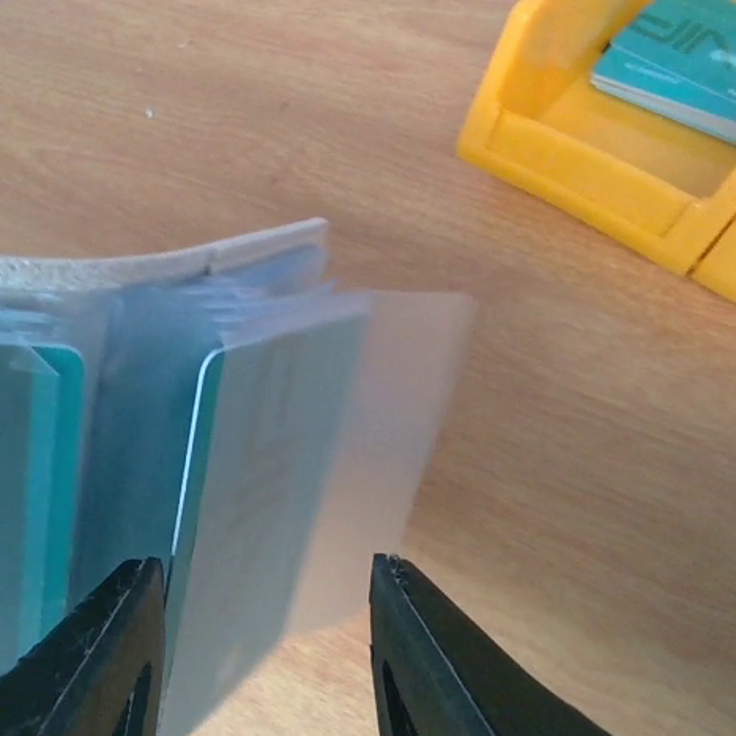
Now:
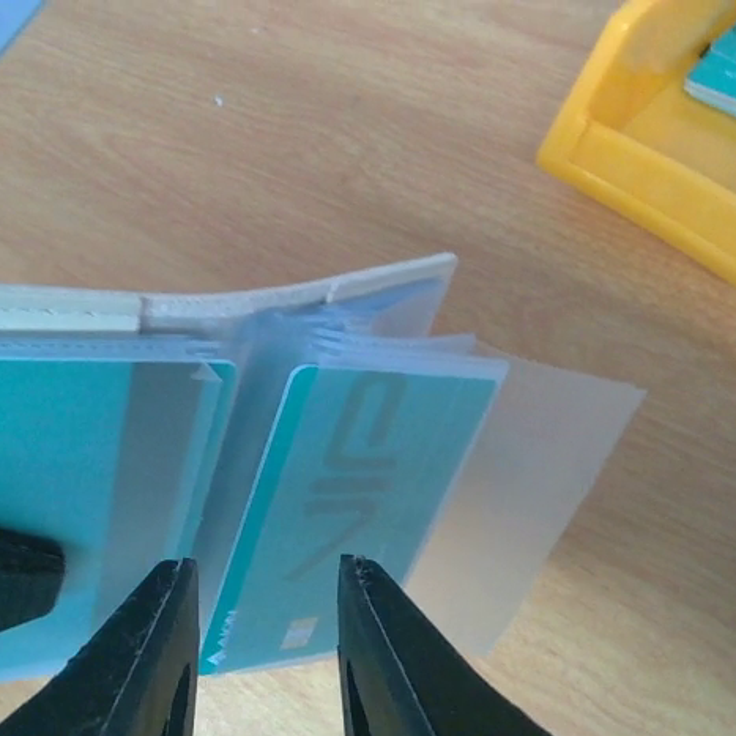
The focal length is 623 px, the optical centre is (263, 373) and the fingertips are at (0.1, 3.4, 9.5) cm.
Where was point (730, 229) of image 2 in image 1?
[640, 203]
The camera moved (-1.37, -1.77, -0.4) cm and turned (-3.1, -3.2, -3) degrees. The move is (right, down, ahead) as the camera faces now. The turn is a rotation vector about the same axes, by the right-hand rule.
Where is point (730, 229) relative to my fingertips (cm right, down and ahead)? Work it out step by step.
Same point in image 1: (640, 203)
Lens distortion: small
Without the rotation = (640, 203) rotated by (3.1, 3.2, 3) degrees = (706, 181)
Disparity in y = 181 − 229 = -48 px
Pixels from centre = 181 − 373 = -192 px
Depth = (focal length × move down − pixels from centre × move ahead) ÷ disparity = (623 × (-1.77) − (-192) × (-0.4)) ÷ (-48) = (-1102.71 − 76.8) ÷ (-48) = -1179.51 ÷ (-48) = 24.6 cm
Right of the camera ≈ 18.7 cm
Down from the camera ≈ -5.8 cm
From the fingertips = (right, down, depth) − fingertips = (18.7, -5.8, 24.6) − (0.1, 3.4, 9.5) = (18.6, -9.2, 15.1) cm
Between the fingers? no
